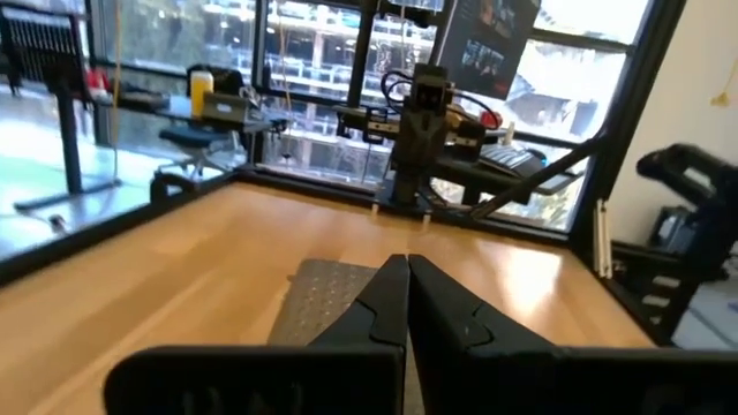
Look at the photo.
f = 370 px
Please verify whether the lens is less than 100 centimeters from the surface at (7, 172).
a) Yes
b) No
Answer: b) No
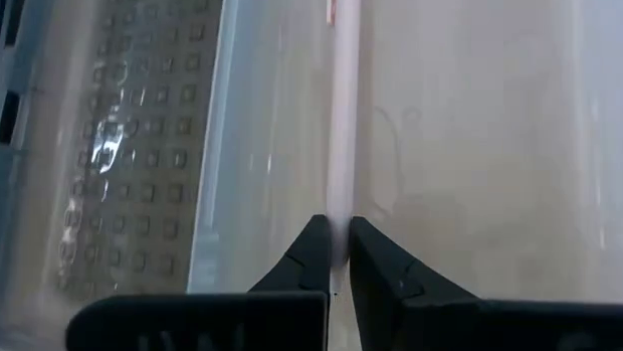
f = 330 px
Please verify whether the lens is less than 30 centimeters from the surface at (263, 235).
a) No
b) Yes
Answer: b) Yes
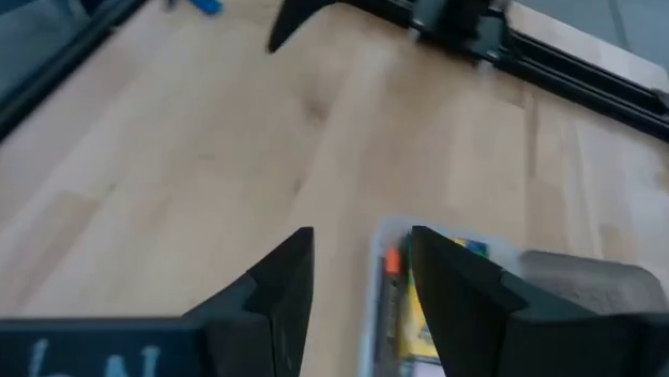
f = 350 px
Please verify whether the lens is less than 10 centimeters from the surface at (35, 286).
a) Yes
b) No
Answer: b) No
